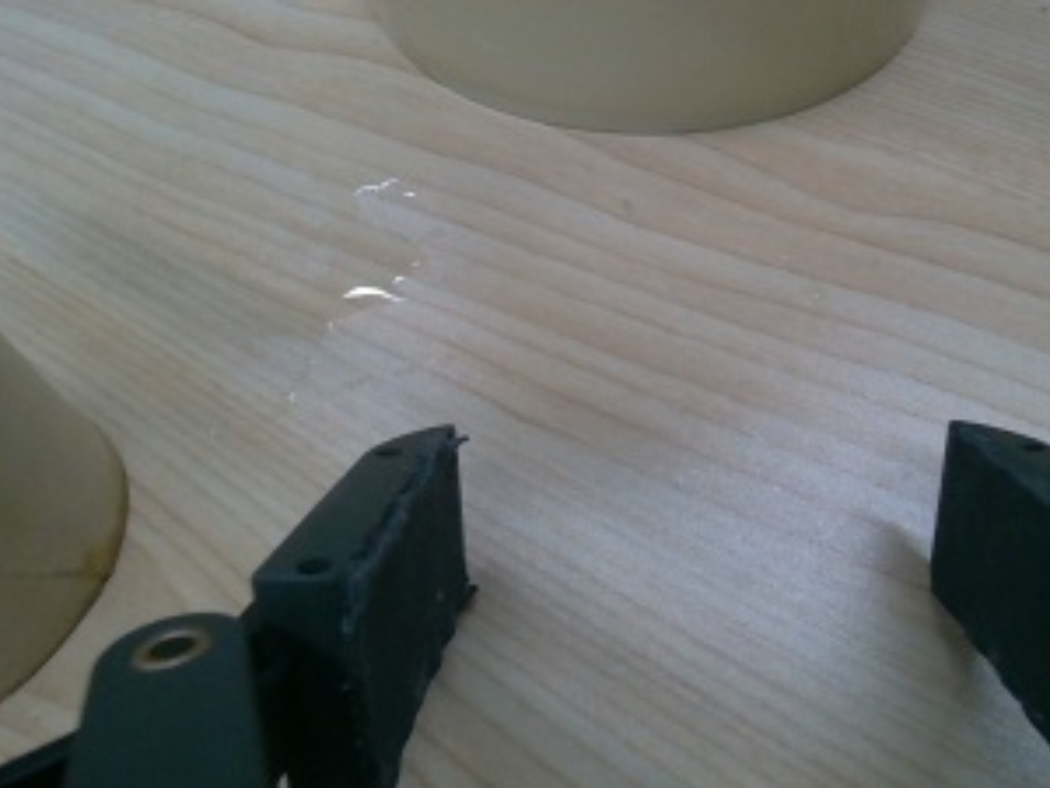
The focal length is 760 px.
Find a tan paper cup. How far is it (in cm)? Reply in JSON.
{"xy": [607, 64], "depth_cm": 14.1}
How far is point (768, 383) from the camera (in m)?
0.123
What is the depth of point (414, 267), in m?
0.134
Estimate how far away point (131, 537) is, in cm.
10.9
